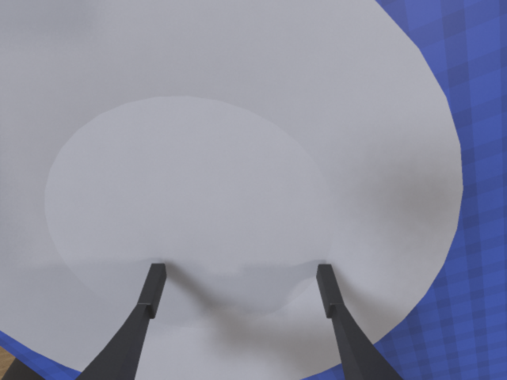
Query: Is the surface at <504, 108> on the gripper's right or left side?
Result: Right.
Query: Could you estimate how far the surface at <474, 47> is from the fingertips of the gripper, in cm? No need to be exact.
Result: Roughly 14 centimetres.
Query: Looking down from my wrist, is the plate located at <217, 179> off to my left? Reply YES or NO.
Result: YES.
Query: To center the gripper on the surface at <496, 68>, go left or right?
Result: Right.
